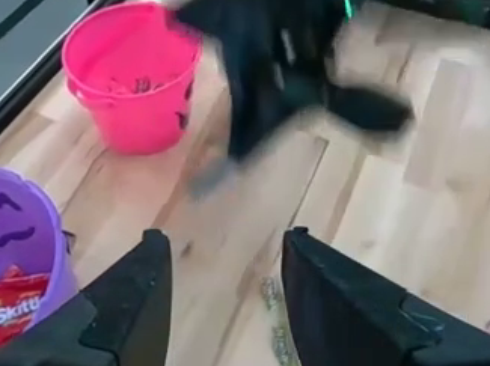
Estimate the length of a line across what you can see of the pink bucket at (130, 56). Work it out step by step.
Real size ≈ 16.9 cm
Edges: (131, 3), (131, 154)
Apparent size = 154 - 3 = 151 px
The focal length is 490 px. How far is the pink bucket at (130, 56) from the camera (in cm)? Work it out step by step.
Distance from the camera = focal length · real size / apparent size = 490 · 16.9 / 151 = 54.8 cm
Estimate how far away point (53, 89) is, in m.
0.635
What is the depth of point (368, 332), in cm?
6.6
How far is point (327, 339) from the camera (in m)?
0.080
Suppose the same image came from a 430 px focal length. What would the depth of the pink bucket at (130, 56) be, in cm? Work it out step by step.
Distance from the camera = focal length · real size / apparent size = 430 · 16.9 / 151 = 48.1 cm
